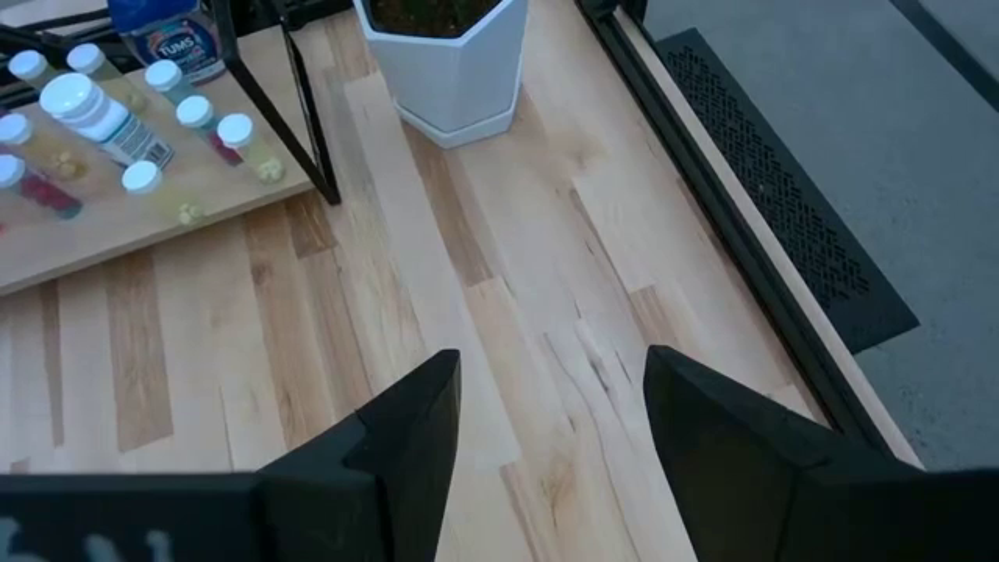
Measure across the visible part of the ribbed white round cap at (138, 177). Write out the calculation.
Actual size ~ 3.0 cm
Edge pixels: (122, 177), (161, 177)
Size in pixels = 161 - 122 = 39 px
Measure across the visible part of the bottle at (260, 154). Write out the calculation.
Actual size ~ 6.6 cm
Edge pixels: (223, 117), (282, 176)
Size in pixels = sqrt((282 - 223)**2 + (176 - 117)**2) = 83 px
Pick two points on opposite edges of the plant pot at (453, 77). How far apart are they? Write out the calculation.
Actual size ~ 11.8 cm
Edge pixels: (383, 74), (520, 74)
Size in pixels = 520 - 383 = 137 px
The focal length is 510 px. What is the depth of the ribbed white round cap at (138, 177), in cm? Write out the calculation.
Distance = focal length * actual size / size in pixels = 510 * 3.0 / 39 = 39.2 cm
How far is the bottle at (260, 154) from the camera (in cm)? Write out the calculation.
Distance = focal length * actual size / size in pixels = 510 * 6.6 / 83 = 40.6 cm
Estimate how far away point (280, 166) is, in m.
0.437
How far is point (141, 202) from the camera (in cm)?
44.1
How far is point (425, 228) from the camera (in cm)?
46.6
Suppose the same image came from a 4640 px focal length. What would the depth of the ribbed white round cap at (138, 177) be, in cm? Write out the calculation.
Distance = focal length * actual size / size in pixels = 4640 * 3.0 / 39 = 356.9 cm
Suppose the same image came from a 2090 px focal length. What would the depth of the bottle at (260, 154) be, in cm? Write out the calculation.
Distance = focal length * actual size / size in pixels = 2090 * 6.6 / 83 = 166.2 cm
